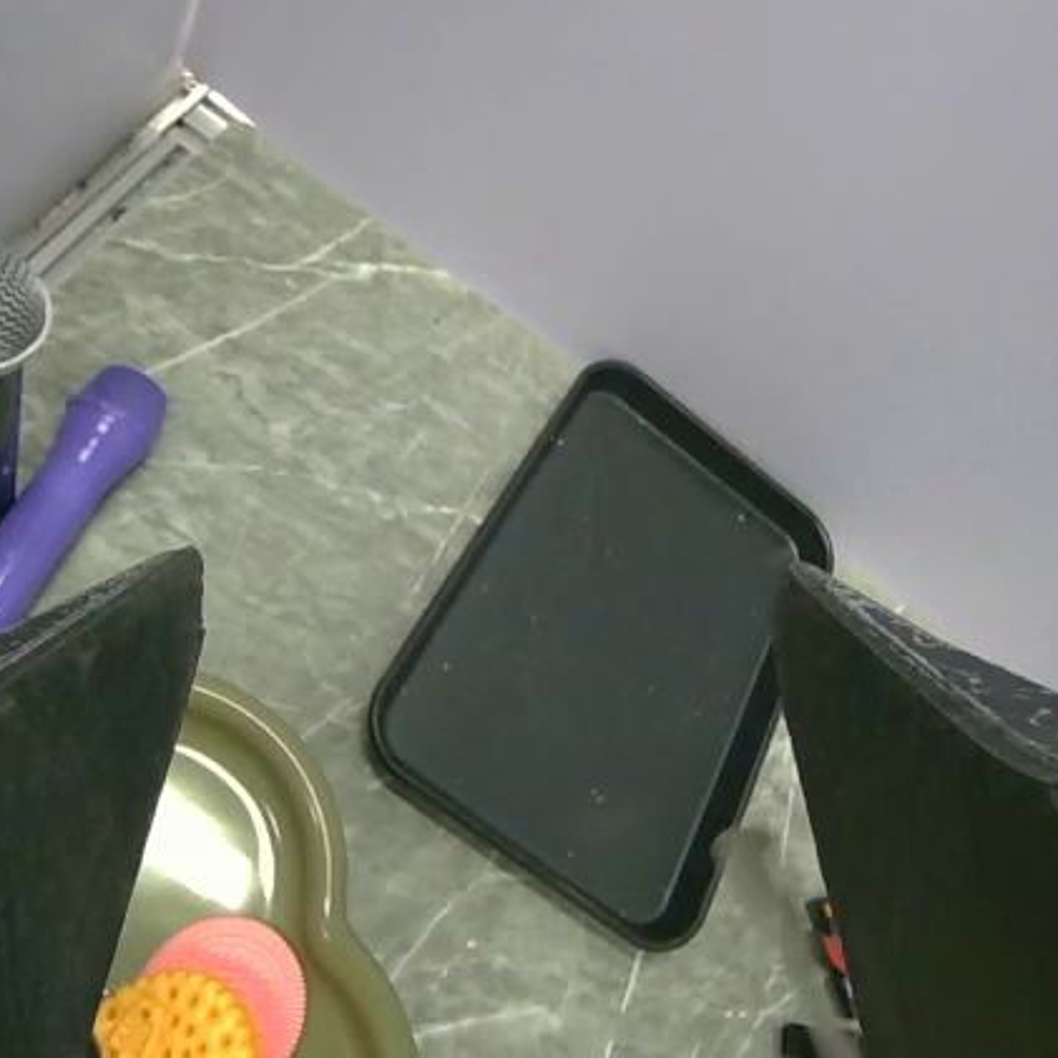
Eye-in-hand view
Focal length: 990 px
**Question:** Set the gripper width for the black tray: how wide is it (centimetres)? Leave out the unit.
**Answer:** 24.3

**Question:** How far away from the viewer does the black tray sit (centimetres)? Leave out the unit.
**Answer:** 62.4

